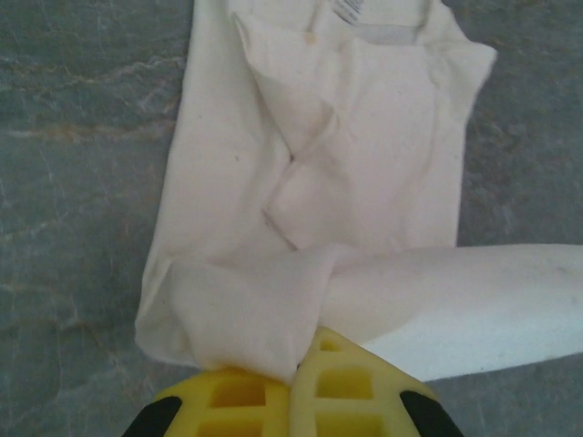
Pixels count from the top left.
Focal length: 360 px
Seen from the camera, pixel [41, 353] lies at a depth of 18.4 cm.
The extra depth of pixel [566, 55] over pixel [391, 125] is 10.6 cm.
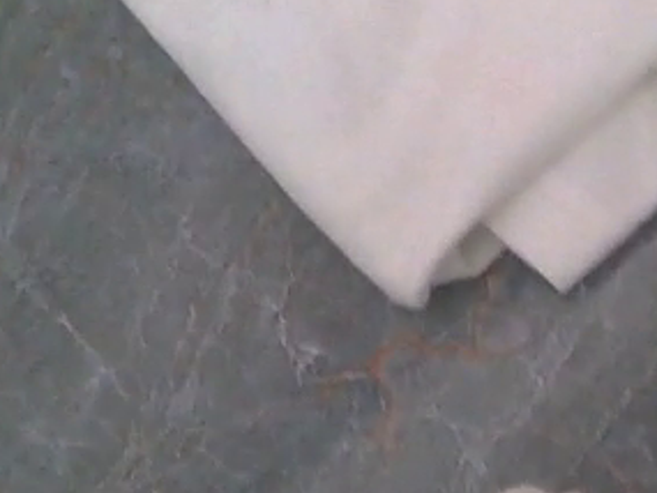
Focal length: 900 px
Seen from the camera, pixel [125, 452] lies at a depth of 25.4 cm.
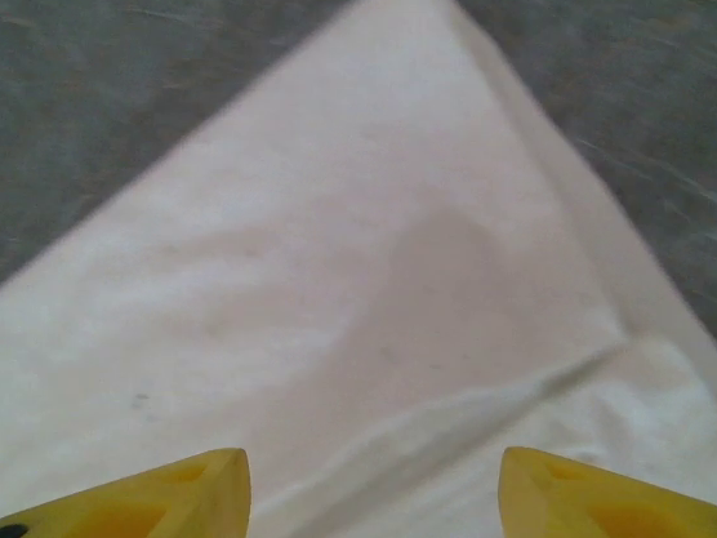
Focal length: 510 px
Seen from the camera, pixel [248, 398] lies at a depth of 16.1 cm.
